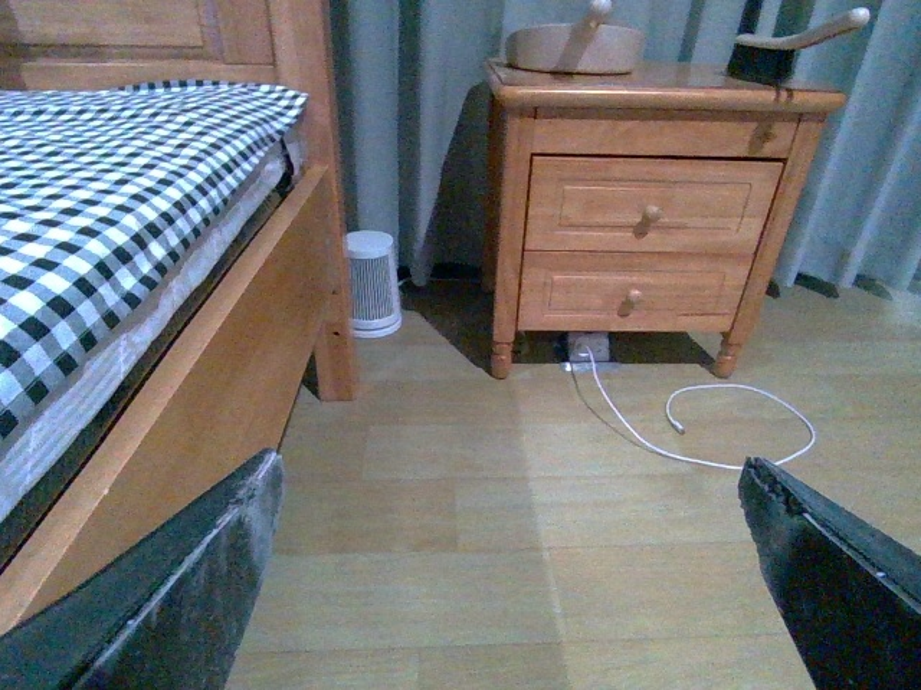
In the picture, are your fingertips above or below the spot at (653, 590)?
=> In the picture, the fingertips are above the spot at (653, 590).
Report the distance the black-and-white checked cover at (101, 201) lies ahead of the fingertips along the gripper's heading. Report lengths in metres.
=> 0.279 m from the fingertips.
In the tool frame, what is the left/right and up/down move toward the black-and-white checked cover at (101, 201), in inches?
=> Go 9.1 in to the left and 1.1 in down.
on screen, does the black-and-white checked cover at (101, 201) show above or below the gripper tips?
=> In the image, the black-and-white checked cover at (101, 201) is above the gripper tips.
